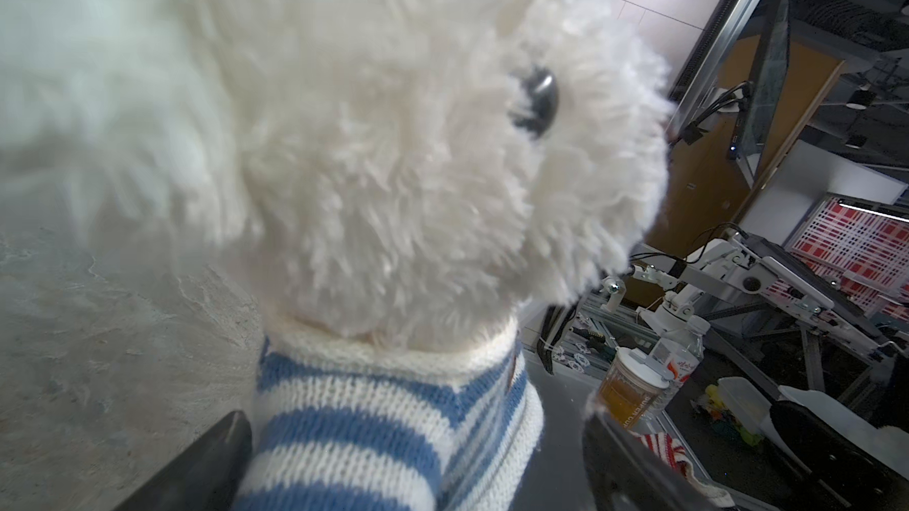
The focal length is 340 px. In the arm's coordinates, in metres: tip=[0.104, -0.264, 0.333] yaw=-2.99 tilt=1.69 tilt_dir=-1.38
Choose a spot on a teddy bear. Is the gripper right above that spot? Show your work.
Teddy bear: pixel (350, 101)
Spot straight below the gripper: (410, 430)
Offset right in the image ≈ -0.035 m
Offset up in the image ≈ -0.010 m (measured parallel to the ground, though from here the point appears above the landing spot)
Image right, in the arm's axes = (cos(yaw), sin(yaw)) = (cos(-2.99), sin(-2.99)) = (-0.989, -0.151)
Image up, in the arm's axes = (-sin(yaw), cos(yaw)) = (0.151, -0.989)
Move = offset right × image right + offset up × image up = -0.035 × (-0.989, -0.151) + (-0.010) × (0.151, -0.989) = (0.033, 0.015) m
Target = tip + move = (0.104, -0.264) + (0.033, 0.015) = (0.137, -0.249) m
Distance to move = √(0.033² + 0.015²) = 0.036 m
Lined up (within 0.02 m)? 0.036 ≥ 0.02, so no
